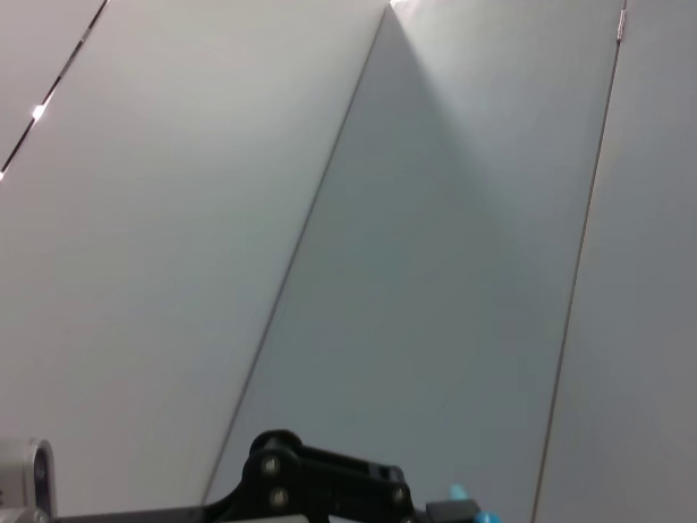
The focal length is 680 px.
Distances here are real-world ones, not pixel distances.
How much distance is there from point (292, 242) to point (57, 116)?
0.328 m

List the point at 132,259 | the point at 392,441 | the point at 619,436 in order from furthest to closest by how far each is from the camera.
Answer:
the point at 132,259, the point at 392,441, the point at 619,436

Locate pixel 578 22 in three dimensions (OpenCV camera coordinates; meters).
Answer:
(0.263, -0.274, 0.793)

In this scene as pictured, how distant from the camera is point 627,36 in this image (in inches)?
28.75

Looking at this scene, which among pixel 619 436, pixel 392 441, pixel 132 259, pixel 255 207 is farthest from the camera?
pixel 255 207

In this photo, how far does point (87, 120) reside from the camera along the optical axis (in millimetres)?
758

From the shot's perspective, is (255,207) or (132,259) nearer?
(132,259)

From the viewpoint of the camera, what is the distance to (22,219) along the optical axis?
0.706 metres

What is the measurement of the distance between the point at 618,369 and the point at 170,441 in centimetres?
49.8

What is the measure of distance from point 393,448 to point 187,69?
511mm

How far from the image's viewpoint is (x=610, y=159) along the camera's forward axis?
66.6 centimetres

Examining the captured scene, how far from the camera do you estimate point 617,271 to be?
0.603 meters

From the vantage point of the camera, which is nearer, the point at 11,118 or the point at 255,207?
the point at 11,118

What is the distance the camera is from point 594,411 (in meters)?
0.555

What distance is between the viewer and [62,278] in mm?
728

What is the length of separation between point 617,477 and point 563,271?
0.639ft

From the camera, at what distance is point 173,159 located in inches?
32.35

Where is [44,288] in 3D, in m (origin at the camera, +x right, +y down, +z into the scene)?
(-0.313, 0.028, 0.716)

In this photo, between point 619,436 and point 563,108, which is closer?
point 619,436

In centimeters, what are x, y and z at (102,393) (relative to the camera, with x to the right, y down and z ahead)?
(-26.5, 14.2, 74.7)

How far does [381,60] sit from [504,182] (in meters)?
0.382

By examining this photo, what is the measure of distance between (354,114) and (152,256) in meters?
0.381

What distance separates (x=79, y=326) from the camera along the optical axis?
28.96 inches
